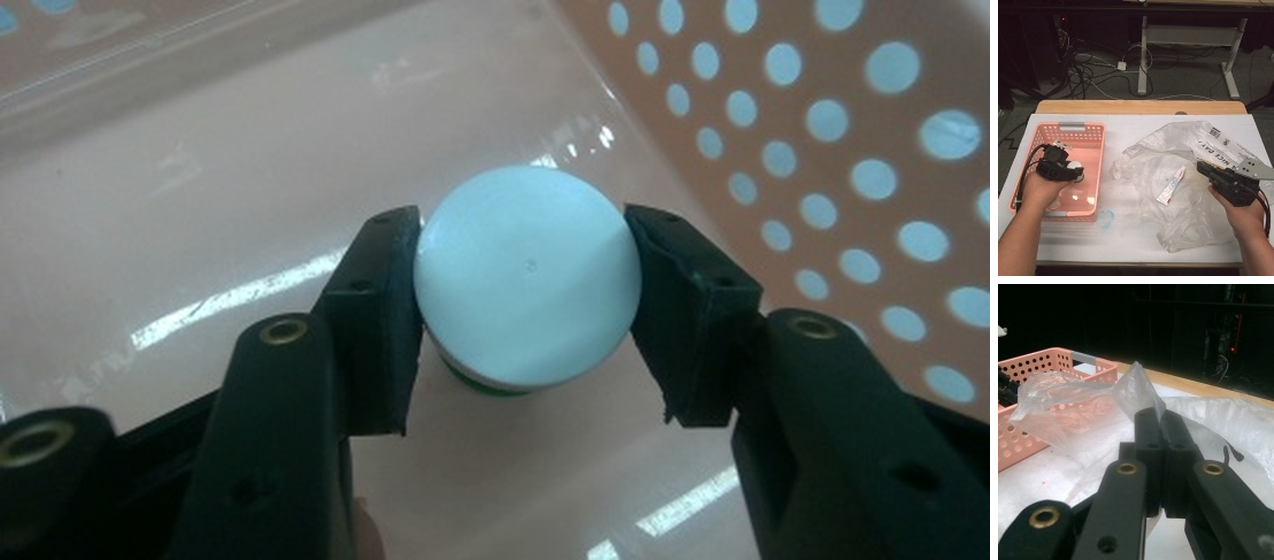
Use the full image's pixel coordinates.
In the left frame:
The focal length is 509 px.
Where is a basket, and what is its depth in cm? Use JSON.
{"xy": [821, 142], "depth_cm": 10.6}
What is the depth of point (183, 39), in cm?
15.3
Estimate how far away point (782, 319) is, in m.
0.076
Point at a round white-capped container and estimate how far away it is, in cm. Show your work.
Pixel: (530, 274)
Edge pixels: (477, 176), (577, 377)
Apparent size = sqrt((577 - 477)^2 + (377 - 176)^2) = 225 px
True size ≈ 3.7 cm
Distance = focal length * true size / apparent size = 509 * 3.7 / 225 = 8.4 cm
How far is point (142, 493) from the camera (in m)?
0.062
